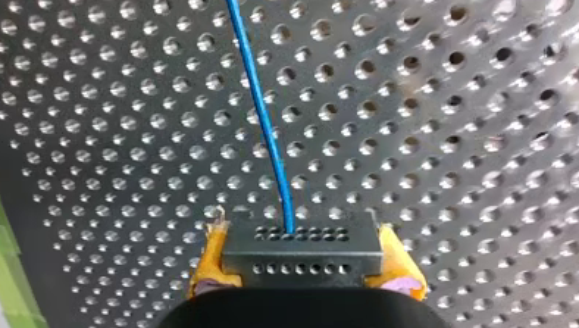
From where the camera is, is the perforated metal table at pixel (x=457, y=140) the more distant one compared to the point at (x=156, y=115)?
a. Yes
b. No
b
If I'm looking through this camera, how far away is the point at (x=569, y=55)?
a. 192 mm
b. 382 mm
a
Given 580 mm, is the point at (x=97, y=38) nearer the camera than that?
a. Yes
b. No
a
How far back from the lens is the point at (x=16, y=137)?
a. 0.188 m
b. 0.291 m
b
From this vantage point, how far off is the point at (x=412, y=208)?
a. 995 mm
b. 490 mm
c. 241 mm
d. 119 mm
c
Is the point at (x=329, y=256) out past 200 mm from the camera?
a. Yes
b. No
b
